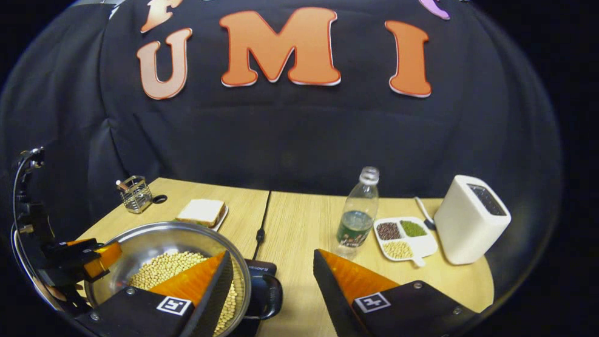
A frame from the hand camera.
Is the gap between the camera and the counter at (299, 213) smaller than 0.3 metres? No.
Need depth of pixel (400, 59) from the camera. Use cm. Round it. 45
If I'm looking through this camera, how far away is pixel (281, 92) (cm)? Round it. 54
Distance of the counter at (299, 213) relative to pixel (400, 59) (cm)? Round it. 62
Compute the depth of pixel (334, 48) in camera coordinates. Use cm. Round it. 46
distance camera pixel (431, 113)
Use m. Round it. 0.52
